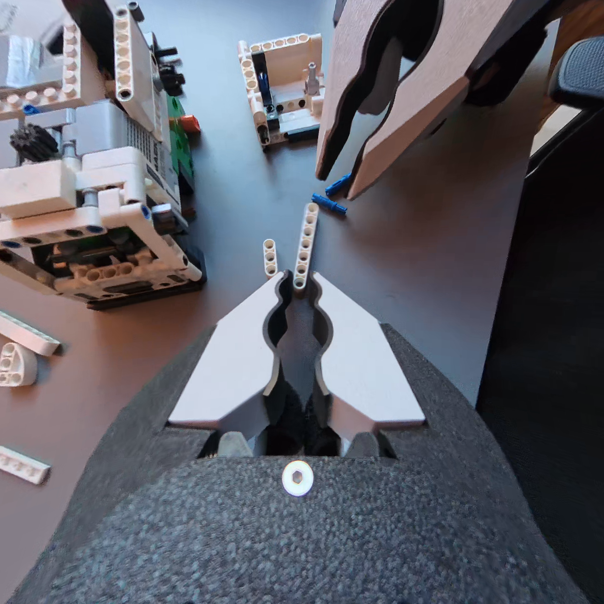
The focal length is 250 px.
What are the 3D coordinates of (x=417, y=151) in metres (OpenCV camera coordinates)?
(0.078, -0.102, 0.171)

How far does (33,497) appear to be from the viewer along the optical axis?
0.433ft

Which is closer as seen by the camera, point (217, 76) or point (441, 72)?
point (441, 72)

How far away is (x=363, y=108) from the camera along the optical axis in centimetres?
14.9

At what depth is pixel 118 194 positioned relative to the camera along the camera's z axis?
98mm

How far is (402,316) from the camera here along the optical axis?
0.147 meters

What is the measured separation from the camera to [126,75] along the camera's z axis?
111 mm

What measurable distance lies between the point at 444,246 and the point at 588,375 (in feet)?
0.289

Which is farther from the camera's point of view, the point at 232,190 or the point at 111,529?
the point at 232,190

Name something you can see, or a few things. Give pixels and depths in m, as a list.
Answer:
- short three-hole beam (269, 258): 0.154 m
- blue pins (328, 202): 0.159 m
- long white beam (305, 243): 0.154 m

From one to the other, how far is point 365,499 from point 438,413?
0.102 feet

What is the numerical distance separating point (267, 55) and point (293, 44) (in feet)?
0.060

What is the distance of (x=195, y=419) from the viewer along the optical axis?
0.064 metres

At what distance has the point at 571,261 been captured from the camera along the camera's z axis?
12.4cm

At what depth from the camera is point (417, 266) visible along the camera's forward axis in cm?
15.4

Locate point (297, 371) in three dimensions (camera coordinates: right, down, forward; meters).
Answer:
(-0.002, 0.039, 0.142)

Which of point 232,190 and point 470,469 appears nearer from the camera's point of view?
point 470,469

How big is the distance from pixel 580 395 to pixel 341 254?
0.406ft
